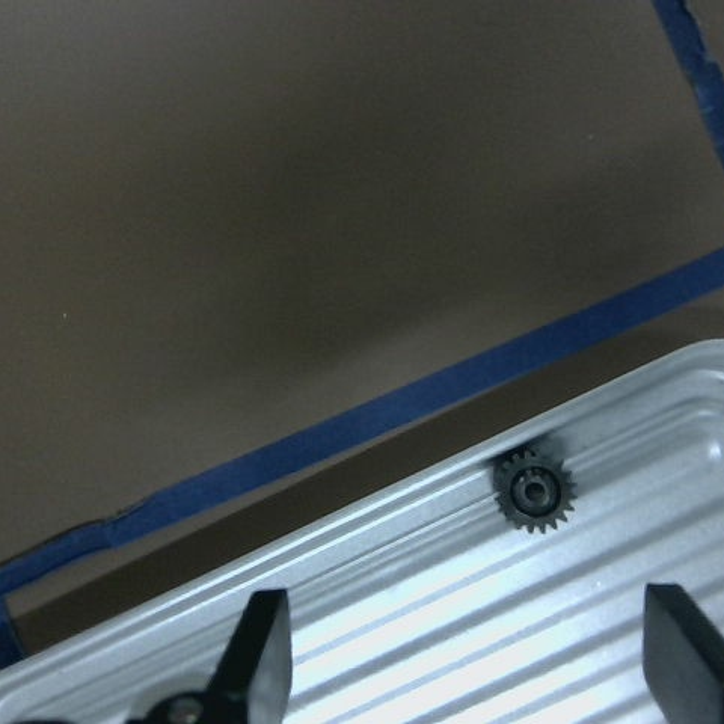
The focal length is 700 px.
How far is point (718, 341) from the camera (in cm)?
17.9
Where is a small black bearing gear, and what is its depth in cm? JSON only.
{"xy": [534, 490], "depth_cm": 18.5}
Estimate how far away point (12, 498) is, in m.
0.195
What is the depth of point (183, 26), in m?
0.193
